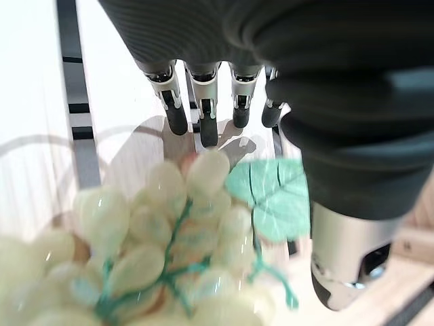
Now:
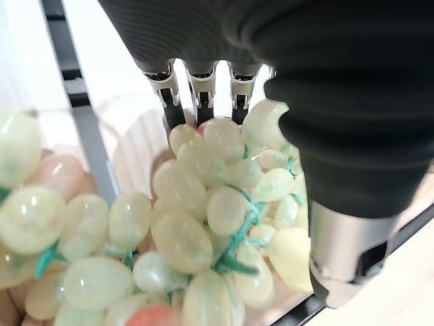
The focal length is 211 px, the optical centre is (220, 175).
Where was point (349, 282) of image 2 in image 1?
on the gripper
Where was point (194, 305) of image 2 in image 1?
out of view
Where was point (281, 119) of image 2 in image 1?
on the gripper
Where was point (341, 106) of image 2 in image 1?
on the gripper
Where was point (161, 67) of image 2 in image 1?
on the gripper
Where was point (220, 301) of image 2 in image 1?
out of view
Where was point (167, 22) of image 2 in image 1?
on the gripper
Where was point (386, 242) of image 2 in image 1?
on the gripper
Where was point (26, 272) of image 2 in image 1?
out of view
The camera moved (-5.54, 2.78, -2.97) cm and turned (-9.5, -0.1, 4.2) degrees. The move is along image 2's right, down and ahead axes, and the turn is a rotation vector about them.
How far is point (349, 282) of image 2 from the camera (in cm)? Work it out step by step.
In image 1: it moves with the camera, so can't triangulate
Estimated depth ≈ 7.3 cm
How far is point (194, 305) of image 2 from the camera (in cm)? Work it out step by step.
In image 1: out of view, so can't triangulate
Estimated depth ≈ 7.9 cm
